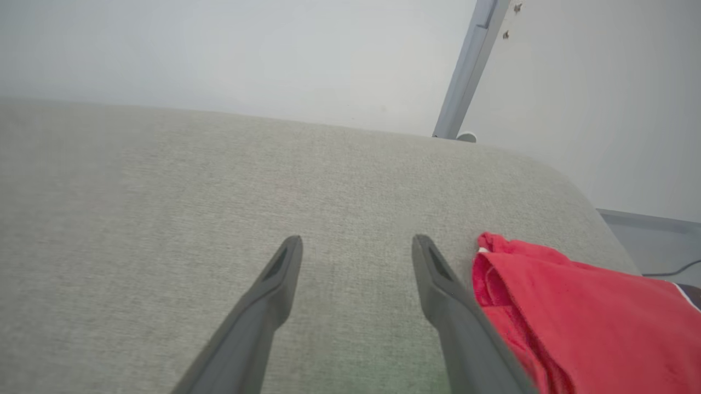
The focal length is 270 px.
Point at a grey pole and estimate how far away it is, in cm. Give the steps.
Pixel: (465, 70)
Opposite edges: (456, 63), (482, 71)
Apparent size = sqrt((482 - 456)**2 + (71 - 63)**2) = 27 px
Actual size ~ 4.7 cm
Distance = focal length * actual size / apparent size = 270 * 4.7 / 27 = 47.0 cm
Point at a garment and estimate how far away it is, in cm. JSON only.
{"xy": [592, 317], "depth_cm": 14.2}
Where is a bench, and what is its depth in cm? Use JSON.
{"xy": [164, 192], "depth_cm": 22.4}
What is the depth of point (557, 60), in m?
0.462
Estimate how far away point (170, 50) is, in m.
0.439
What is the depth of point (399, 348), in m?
0.156
